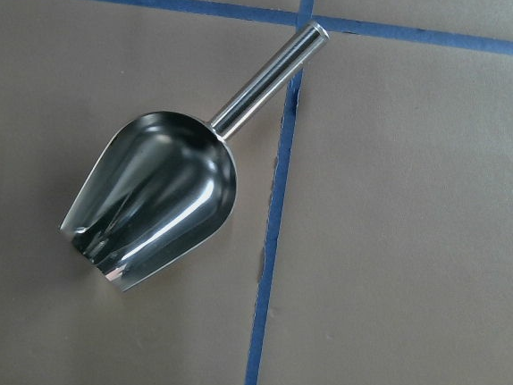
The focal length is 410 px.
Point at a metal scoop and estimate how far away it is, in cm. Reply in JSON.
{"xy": [156, 195], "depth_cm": 29.8}
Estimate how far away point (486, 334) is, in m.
0.331
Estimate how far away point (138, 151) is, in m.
0.293
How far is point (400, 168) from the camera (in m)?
0.322
